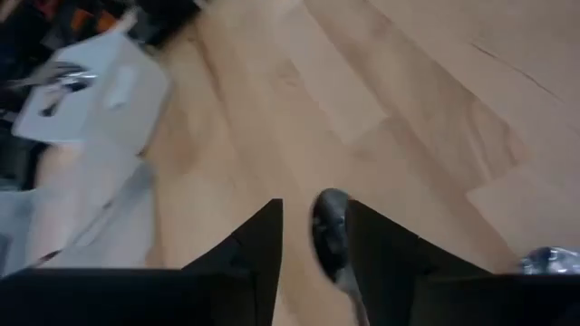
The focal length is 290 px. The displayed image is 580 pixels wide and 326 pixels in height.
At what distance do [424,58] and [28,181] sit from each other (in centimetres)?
61.4

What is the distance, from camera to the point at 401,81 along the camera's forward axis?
225mm

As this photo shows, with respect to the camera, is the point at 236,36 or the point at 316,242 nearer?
the point at 316,242

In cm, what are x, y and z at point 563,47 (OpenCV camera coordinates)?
(16.7, -7.3, 17.9)

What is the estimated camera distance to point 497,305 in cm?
4.0

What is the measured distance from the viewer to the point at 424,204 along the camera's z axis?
186 mm

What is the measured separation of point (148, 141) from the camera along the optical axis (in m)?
0.359

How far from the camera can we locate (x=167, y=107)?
36.9cm

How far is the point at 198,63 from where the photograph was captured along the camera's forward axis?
371 mm

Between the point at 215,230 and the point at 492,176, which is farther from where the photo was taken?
the point at 215,230

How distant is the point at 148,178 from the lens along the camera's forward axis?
0.333m

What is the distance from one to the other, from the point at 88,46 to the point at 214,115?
210 millimetres

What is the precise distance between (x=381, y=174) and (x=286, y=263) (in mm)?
95

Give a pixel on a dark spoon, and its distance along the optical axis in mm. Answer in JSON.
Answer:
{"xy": [328, 225], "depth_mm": 192}

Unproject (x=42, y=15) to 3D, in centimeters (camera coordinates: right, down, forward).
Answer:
(-182.5, -109.7, 212.6)

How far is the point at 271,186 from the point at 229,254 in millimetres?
184

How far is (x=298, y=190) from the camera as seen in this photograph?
0.234 metres

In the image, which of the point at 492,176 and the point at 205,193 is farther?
the point at 205,193
